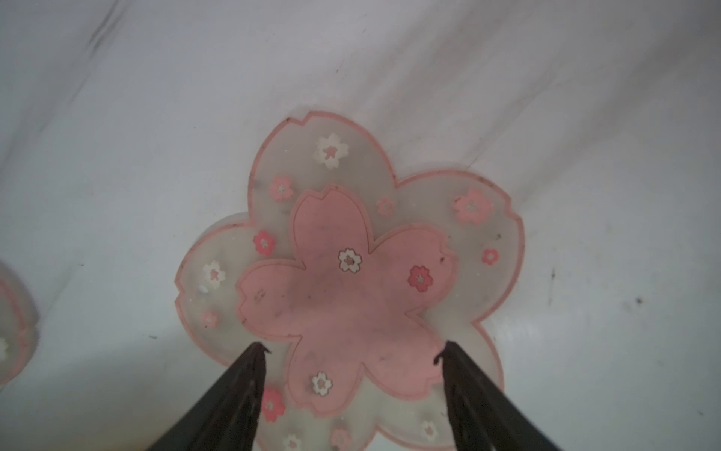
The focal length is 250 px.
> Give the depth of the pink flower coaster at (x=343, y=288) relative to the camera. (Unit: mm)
Approximately 114 mm
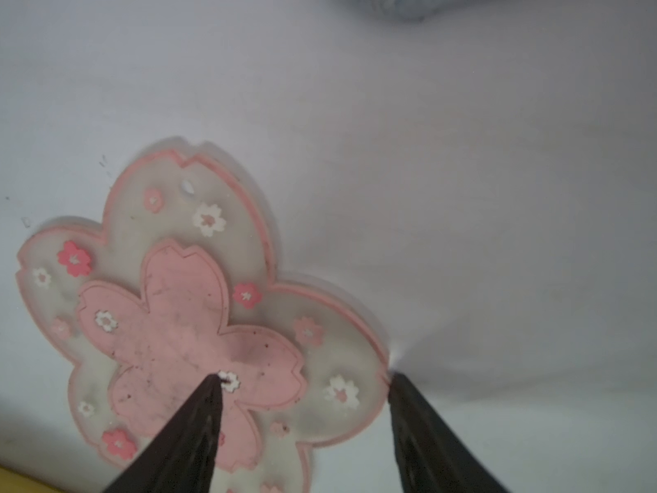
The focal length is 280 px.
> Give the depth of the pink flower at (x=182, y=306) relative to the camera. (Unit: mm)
Approximately 100 mm
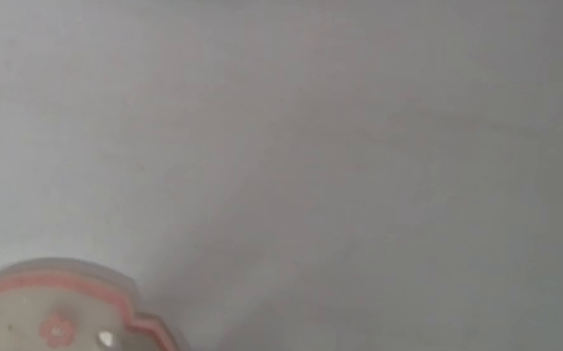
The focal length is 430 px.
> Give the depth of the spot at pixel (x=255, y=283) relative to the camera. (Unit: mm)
Approximately 91 mm
